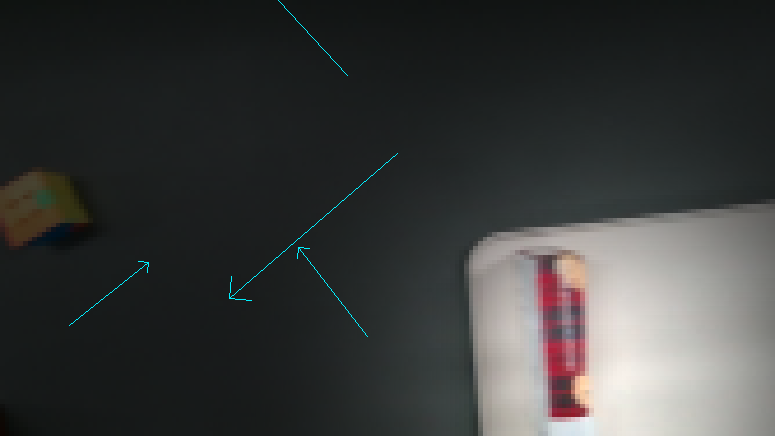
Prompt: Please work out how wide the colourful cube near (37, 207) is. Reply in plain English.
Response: About 8.3 centimeters.

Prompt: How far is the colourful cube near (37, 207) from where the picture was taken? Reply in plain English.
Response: 52.3 centimeters or so.

